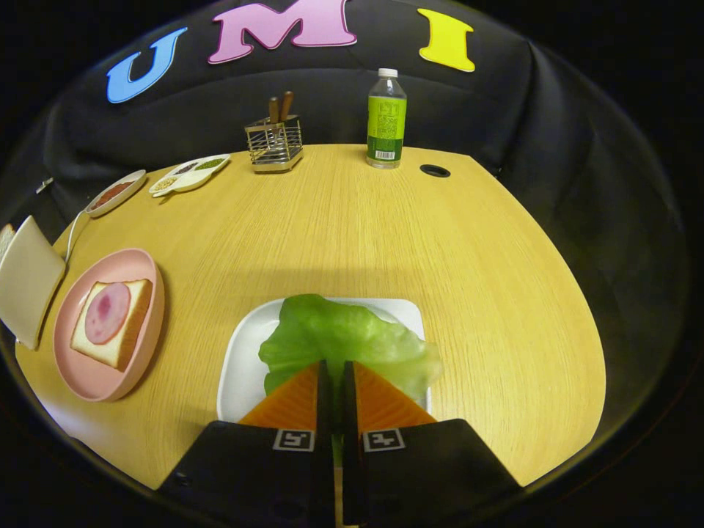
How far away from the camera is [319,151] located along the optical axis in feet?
1.49

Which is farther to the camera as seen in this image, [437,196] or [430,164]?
[430,164]

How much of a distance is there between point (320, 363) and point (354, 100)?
621 millimetres

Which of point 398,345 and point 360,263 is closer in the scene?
point 398,345

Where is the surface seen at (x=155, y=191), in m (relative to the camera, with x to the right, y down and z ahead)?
(-0.378, -0.170, 0.331)

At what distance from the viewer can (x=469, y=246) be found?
0.24 meters

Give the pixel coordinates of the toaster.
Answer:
[26, 283]

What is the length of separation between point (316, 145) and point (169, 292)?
1.539 feet

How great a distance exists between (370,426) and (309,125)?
0.65 meters

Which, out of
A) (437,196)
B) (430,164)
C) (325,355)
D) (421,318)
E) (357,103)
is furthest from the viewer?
(357,103)

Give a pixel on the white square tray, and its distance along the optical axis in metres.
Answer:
(243, 359), 0.146 metres

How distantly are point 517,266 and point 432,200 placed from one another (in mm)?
154

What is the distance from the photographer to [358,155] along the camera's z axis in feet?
1.43

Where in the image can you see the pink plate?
(139, 268)

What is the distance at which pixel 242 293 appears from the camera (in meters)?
0.20

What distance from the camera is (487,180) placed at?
0.39m

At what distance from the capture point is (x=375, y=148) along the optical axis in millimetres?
359

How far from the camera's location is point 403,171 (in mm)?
382

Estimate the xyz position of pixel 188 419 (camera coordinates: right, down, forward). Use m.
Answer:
(-0.120, 0.131, 0.108)

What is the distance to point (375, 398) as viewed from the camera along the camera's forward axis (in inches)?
3.78
